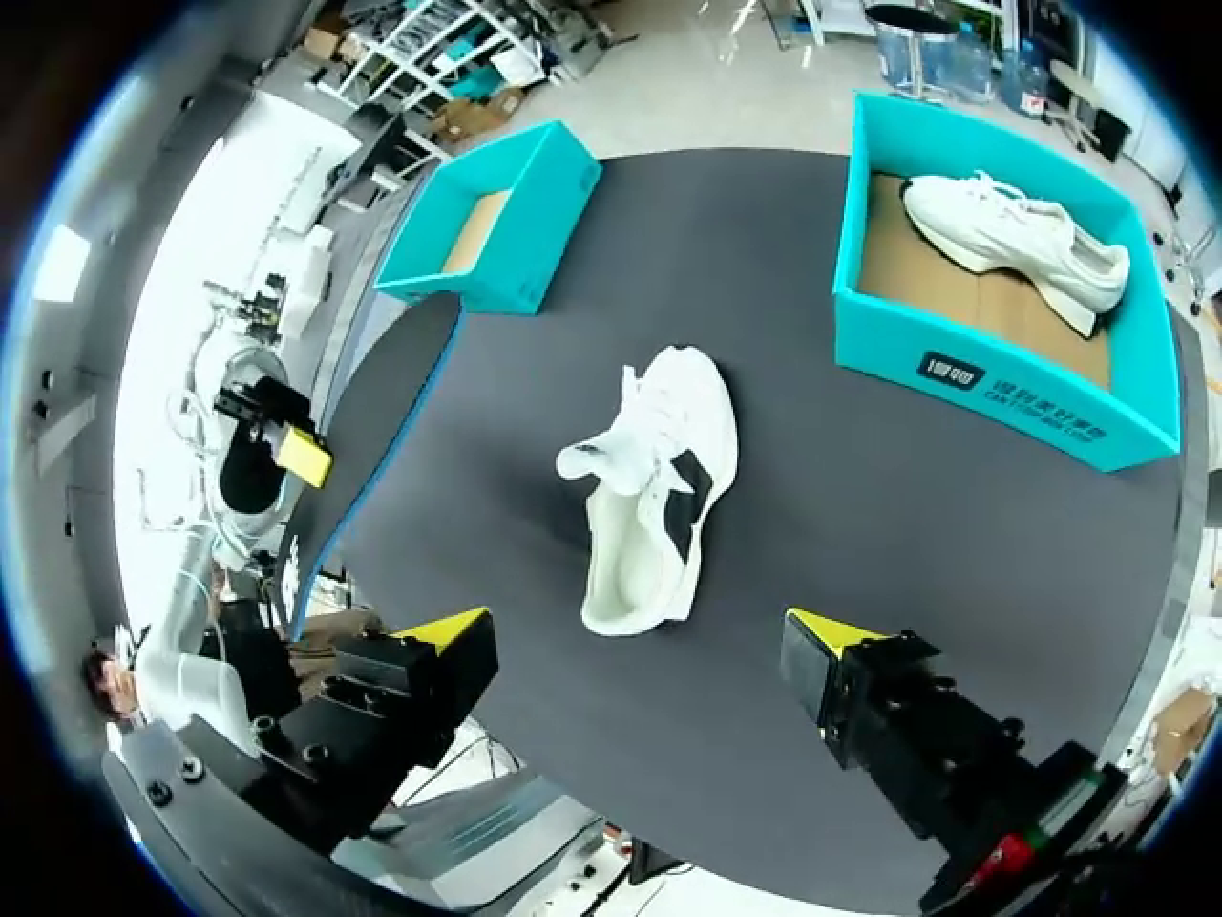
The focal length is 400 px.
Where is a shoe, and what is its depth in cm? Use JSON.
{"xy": [663, 463], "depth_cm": 34.1}
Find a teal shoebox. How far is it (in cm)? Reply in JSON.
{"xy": [892, 333], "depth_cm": 25.5}
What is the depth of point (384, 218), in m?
1.04
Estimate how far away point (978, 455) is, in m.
0.29
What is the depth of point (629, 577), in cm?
36.2
